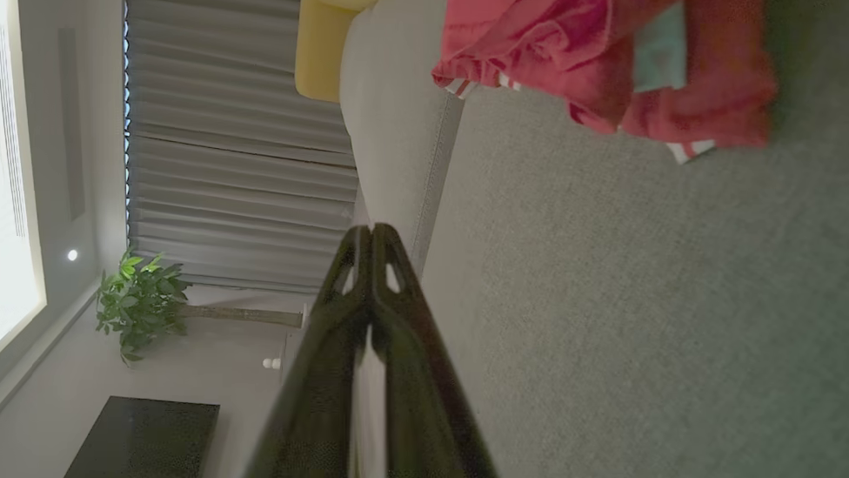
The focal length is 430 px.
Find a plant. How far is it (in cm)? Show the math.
Position in the image: (140, 294)
Edge pixels: (135, 359), (146, 262)
Apparent size = √((146 − 135)² + (359 − 262)²) = 98 px
True size ≈ 73.5 cm
Depth = focal length × true size / apparent size = 430 × 73.5 / 98 = 322.5 cm
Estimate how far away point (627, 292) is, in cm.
15.8
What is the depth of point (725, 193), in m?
0.127
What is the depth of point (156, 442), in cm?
247.1
